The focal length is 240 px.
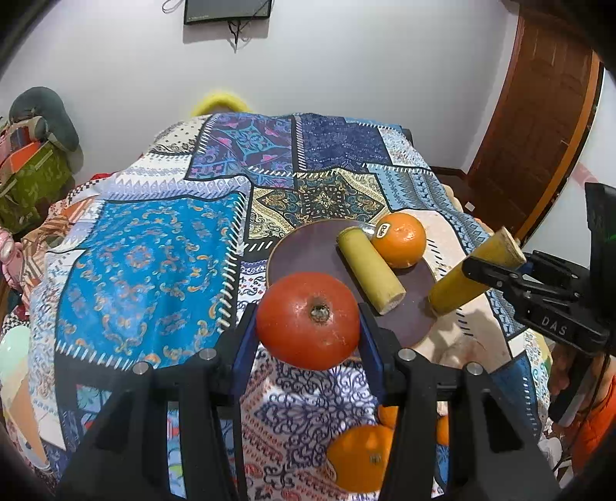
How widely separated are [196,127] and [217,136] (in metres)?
0.064

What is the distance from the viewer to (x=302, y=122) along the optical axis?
0.522 metres

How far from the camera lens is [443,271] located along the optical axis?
11.59 inches

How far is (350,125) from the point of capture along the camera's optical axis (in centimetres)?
51.8

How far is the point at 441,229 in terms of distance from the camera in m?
0.346

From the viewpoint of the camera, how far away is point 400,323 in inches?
8.77

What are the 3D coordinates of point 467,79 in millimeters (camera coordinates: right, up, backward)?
(1211, 1282, -1141)

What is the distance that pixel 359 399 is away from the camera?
0.179 meters

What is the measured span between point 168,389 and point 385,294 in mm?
199

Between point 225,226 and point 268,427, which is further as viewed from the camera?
point 225,226

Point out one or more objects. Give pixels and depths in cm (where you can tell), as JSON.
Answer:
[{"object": "wooden door", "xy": [539, 127]}, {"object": "patchwork cloth", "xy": [154, 247], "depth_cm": 23.4}, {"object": "red tomato", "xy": [308, 326], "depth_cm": 9.3}, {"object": "purple plate", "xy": [308, 247], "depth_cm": 28.2}]

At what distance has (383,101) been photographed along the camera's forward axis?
122.7cm

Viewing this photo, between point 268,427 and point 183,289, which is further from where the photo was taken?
point 183,289

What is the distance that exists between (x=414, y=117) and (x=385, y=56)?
0.518 meters

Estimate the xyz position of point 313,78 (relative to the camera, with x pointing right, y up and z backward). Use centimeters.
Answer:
(2.8, 90.8, -103.0)

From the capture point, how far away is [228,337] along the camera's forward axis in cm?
8.7

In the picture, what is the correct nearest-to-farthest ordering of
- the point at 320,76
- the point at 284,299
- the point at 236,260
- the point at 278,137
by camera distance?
the point at 284,299, the point at 236,260, the point at 278,137, the point at 320,76

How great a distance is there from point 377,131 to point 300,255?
1.406ft
